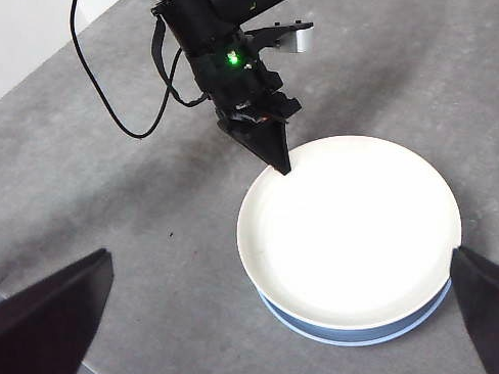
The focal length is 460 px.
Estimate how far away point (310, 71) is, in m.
0.66
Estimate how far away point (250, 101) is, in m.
0.43
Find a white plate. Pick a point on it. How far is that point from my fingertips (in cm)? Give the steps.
Where the fingertips would meet: pixel (284, 262), depth ≈ 12.3 cm
White plate: pixel (349, 237), depth ≈ 44.4 cm
Forward = object depth - fingertip depth = 44.4 - 12.3 = 32.1 cm
Right of the fingertips ≈ 6.5 cm
Down from the fingertips ≈ 5.3 cm
Straight-line distance = √(forward² + right² + down²) = √(32.1² + 6.5² + 5.3²) = 33.2 cm
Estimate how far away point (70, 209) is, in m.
0.59
